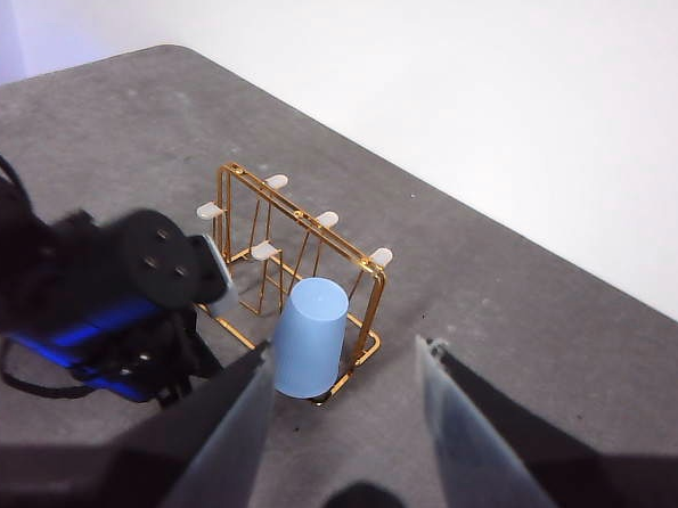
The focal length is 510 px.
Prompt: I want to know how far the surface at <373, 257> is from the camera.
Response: 52.2 centimetres

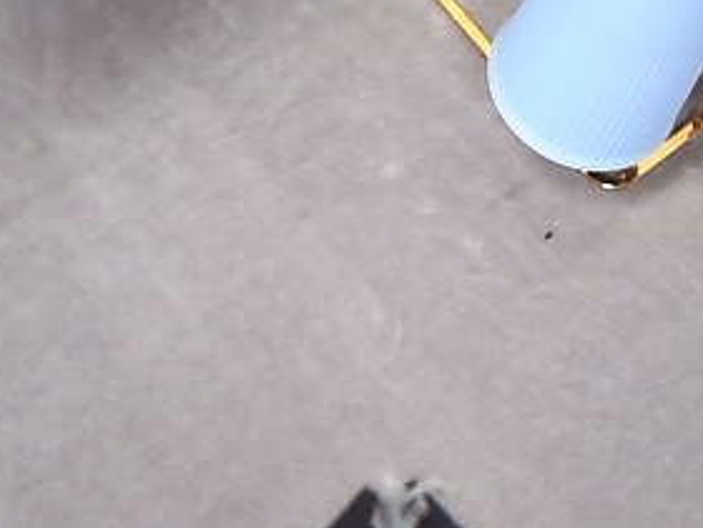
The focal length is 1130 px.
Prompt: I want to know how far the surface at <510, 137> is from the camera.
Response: 50.5 centimetres

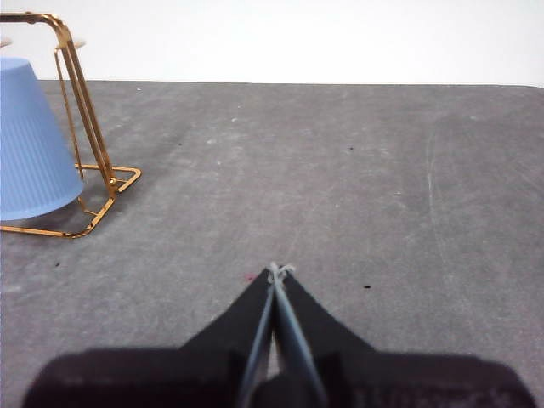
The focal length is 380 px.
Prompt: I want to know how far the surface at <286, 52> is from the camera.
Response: 70.9 centimetres

